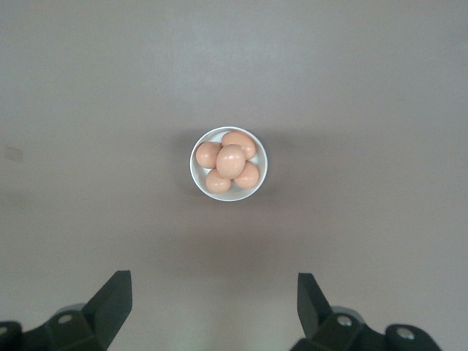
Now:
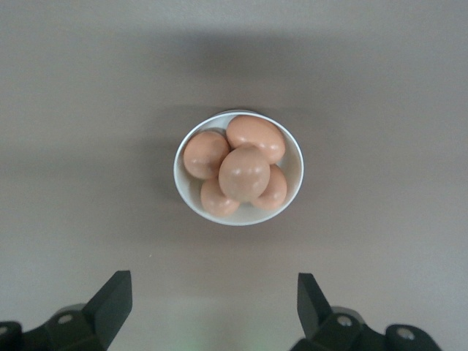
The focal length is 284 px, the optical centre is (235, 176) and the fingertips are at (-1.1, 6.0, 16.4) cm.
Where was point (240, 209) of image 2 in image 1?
[231, 189]
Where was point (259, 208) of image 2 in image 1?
[242, 187]
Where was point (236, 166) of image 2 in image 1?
[225, 154]
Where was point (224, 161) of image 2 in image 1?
[218, 153]
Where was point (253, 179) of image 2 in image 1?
[235, 162]
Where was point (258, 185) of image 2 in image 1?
[238, 166]
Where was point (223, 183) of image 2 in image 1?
[218, 167]
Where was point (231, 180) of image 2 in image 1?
[222, 164]
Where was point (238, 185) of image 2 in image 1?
[227, 167]
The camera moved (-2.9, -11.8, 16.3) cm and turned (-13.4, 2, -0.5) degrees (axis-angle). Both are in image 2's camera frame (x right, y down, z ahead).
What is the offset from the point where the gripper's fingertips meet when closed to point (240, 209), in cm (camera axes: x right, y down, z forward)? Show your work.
In image 1: (231, 189)
Lens distortion: small
With the camera's turn undone = (231, 189) rotated by (13.4, -2, 0.5) degrees = (221, 122)
Disparity in y = 122 - 209 = -87 px
Pixels from centre = 122 - 176 = -54 px
Depth = (focal length * move down - pixels from centre * move ahead) / disparity = (284 * (-11.8) - (-54) * 16.3) / (-87) = (-3351.2 - (-880.2)) / (-87) = -2471 / (-87) = 28.4 cm
Right of the camera = (x - centre x) * depth / focal length = (240 - 235) * 28.4 / 284 = 0.5 cm
Down from the camera = (y - centre y) * depth / focal length = (209 - 176) * 28.4 / 284 = 3.3 cm
From the fingertips = (right, down, depth) - fingertips = (0.5, 3.3, 28.4) - (-1.1, 6.0, 16.4) = (1.6, -2.7, 12.0) cm
Between the fingers? no
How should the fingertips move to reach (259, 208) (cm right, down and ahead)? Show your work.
In image 1: (242, 187)
Lens distortion: small
With the camera's turn undone = (242, 187) rotated by (13.4, -2, 0.5) degrees = (232, 120)
Disparity in y = 120 - 208 = -88 px
Pixels from centre = 120 - 176 = -56 px
Depth = (focal length * move down - pixels from centre * move ahead) / disparity = (284 * (-11.8) - (-56) * 16.3) / (-88) = (-3351.2 - (-912.8)) / (-88) = -2438.4 / (-88) = 27.7 cm
Right of the camera = (x - centre x) * depth / focal length = (259 - 235) * 27.7 / 284 = 2.3 cm
Down from the camera = (y - centre y) * depth / focal length = (208 - 176) * 27.7 / 284 = 3.1 cm
From the fingertips = (right, down, depth) - fingertips = (2.3, 3.1, 27.7) - (-1.1, 6.0, 16.4) = (3.4, -2.9, 11.3) cm
Between the fingers? no
